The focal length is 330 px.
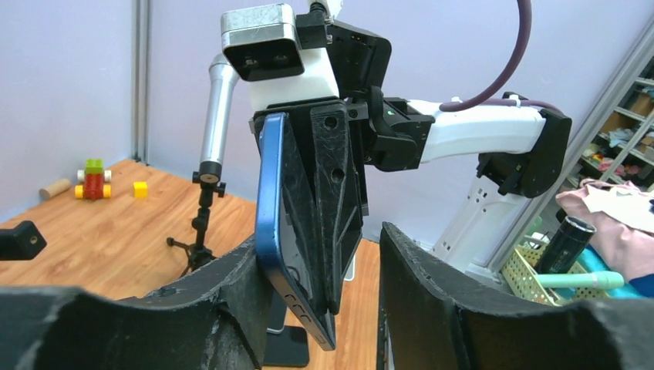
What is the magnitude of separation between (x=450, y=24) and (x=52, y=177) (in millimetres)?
874

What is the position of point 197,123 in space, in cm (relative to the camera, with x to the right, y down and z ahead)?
(-35.7, -16.9, 87.3)

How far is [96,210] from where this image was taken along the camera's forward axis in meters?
0.681

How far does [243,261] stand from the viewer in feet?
0.316

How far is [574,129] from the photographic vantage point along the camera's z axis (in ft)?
2.391

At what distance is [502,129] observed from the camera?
392mm

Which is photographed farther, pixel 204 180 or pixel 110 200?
pixel 110 200

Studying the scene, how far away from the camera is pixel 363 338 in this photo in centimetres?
60.3

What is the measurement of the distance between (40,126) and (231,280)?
751 mm

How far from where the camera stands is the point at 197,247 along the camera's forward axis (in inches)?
22.19

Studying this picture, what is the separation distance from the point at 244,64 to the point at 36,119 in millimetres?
632

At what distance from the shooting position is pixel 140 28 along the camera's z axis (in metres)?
0.760

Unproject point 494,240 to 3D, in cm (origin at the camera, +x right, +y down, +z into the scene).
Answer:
(42.7, 13.9, 87.7)

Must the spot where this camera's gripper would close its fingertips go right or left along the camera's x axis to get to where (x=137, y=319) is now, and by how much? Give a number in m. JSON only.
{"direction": "left", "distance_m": 0.024}

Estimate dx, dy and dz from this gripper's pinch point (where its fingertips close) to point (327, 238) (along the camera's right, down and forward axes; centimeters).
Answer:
(-0.2, 1.2, 4.6)

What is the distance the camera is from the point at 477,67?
27.88 inches

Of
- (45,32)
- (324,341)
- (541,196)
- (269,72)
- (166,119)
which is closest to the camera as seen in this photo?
(324,341)

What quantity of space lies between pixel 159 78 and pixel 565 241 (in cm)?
109.2

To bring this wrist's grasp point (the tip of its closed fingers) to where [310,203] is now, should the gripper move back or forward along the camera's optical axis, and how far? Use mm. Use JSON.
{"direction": "forward", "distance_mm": 39}

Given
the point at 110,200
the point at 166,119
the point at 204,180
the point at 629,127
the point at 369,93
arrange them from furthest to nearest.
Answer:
1. the point at 629,127
2. the point at 166,119
3. the point at 110,200
4. the point at 204,180
5. the point at 369,93

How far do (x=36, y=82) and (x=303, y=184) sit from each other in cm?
67.0

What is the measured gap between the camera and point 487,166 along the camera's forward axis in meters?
0.489

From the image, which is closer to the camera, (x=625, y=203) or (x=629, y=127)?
(x=625, y=203)

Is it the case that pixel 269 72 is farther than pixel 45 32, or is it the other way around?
pixel 45 32

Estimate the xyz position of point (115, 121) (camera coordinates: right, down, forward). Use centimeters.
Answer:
(-52.9, -16.2, 80.3)

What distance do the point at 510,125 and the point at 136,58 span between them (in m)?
0.822

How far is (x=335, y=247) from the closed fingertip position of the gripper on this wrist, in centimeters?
5.1
